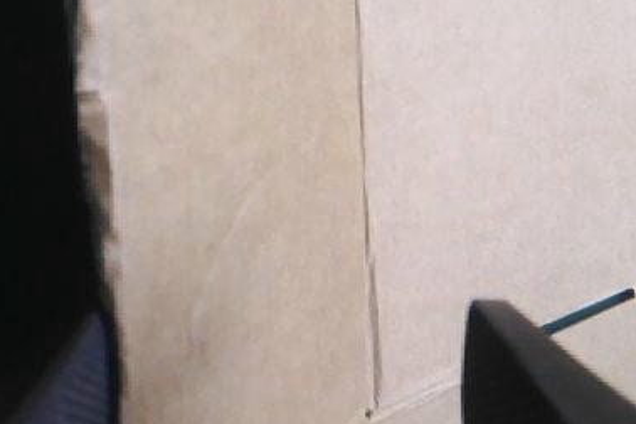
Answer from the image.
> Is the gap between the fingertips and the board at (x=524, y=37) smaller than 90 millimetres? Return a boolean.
false
